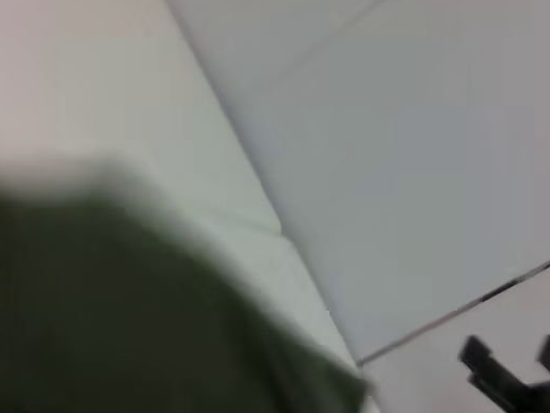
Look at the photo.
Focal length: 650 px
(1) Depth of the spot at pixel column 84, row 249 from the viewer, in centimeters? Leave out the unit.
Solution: 38.7
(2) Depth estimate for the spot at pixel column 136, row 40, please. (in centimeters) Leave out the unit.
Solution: 70.7
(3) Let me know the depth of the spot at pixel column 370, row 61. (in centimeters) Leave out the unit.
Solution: 80.0
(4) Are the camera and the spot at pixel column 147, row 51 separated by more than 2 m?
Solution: no
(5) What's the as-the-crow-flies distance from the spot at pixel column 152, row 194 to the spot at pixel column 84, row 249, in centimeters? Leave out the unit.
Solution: 14.2
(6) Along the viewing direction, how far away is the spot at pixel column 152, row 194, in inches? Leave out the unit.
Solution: 20.6
